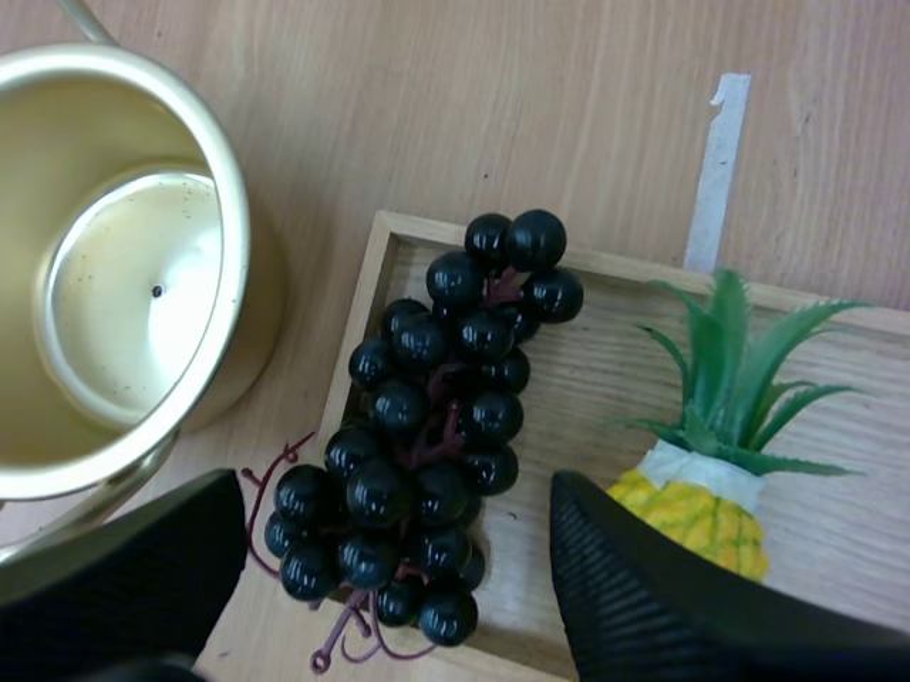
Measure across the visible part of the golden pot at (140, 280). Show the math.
Real span ≈ 15.1 cm
Opposite edges: (142, 57), (142, 483)
Span in the image = 483 − 57 = 426 px
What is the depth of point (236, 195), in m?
0.184
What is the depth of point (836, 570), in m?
0.195
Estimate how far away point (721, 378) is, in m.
0.158
